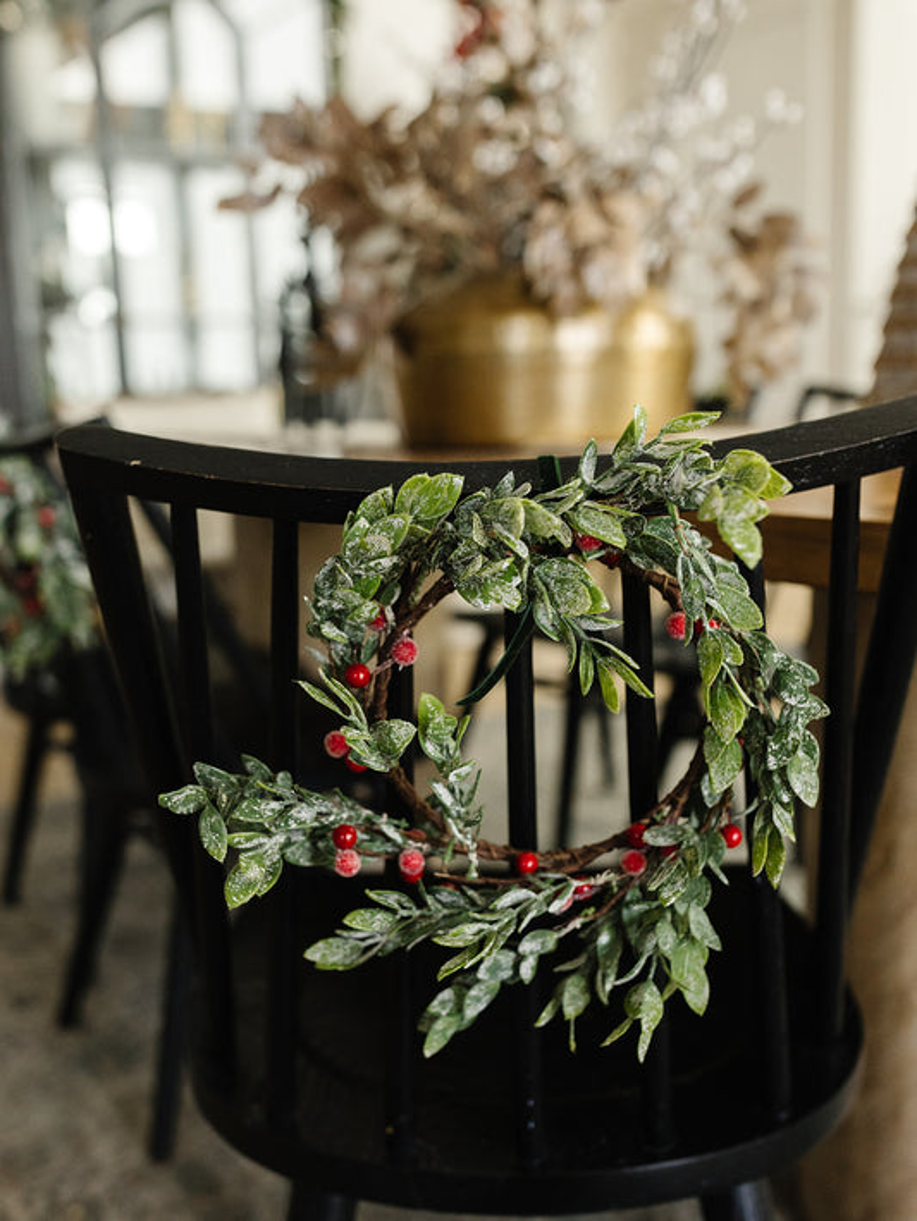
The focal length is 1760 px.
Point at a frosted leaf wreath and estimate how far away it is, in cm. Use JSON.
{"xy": [439, 841], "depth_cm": 97.0}
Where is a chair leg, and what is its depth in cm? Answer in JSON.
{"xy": [171, 1043], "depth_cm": 179.8}
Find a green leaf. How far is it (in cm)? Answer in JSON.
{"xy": [644, 1012], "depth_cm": 94.8}
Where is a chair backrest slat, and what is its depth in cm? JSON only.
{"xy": [835, 759], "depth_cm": 106.3}
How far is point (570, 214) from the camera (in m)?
1.850
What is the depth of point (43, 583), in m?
1.827
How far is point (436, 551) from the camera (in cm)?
89.3
